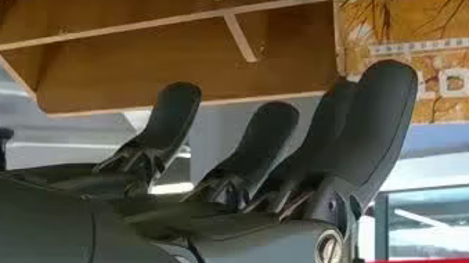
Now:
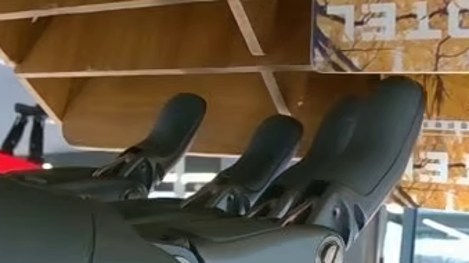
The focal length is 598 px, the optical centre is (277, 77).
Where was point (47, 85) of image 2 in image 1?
[19, 58]
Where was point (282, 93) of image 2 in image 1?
[246, 38]
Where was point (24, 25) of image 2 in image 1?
out of view
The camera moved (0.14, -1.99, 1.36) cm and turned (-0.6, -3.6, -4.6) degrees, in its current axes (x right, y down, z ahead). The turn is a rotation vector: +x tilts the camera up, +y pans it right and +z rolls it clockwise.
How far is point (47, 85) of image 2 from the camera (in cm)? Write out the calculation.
Match in image 1: (19, 58)
Lens distortion: small
Corrected for the turn = (19, 58) rotated by (0.6, 3.6, 4.6) degrees = (65, 34)
Shift in y = 34 - 85 = -51 px
Pixels from centre = 34 - 77 = -43 px
Depth = (focal length * move down - pixels from centre * move ahead) / shift = (598 * (-1.99) - (-43) * 1.36) / (-51) = (-1190.02 - (-58.48)) / (-51) = -1131.54 / (-51) = 22.2 cm
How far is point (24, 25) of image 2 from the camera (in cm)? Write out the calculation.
Match in image 1: out of view, so can't triangulate
Estimated depth: about 20.3 cm
